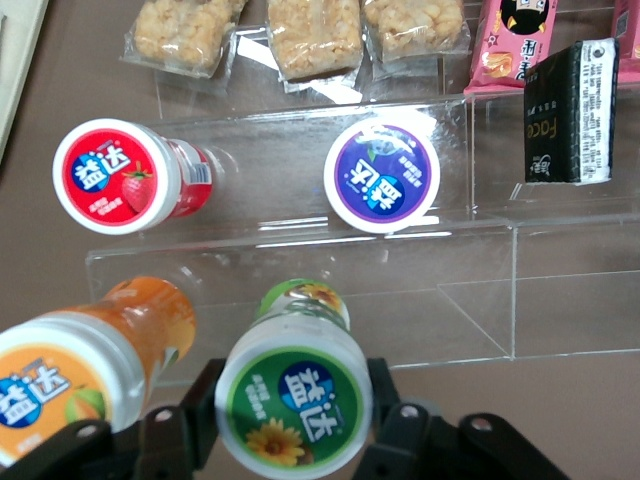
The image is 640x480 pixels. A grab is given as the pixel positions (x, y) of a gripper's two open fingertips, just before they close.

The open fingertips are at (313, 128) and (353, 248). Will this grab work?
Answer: Yes

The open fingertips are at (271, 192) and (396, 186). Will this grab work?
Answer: No

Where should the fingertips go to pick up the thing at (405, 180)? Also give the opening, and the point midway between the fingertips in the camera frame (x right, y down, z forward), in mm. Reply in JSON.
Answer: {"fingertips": [[361, 106], [388, 244]], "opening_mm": 76, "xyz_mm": [27, -34, 208]}

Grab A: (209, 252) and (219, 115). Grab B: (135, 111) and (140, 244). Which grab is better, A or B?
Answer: B

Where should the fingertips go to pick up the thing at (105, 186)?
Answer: [[139, 107], [141, 248]]

